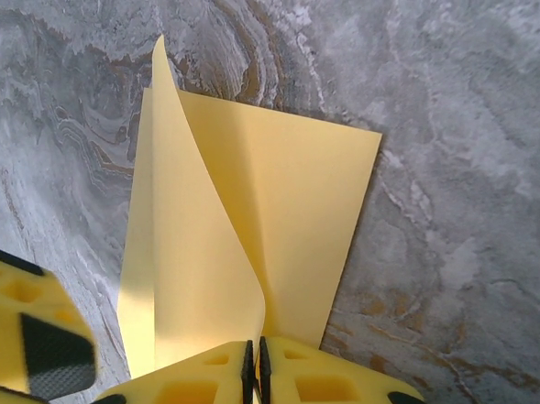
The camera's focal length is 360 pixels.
Need the left-right offset of the paper at (248, 196) wrt the fingertips. Use cm. 0.2 left
How much more must the gripper move forward for its fingers to be level with the paper at (248, 196)? Use cm. 2.0
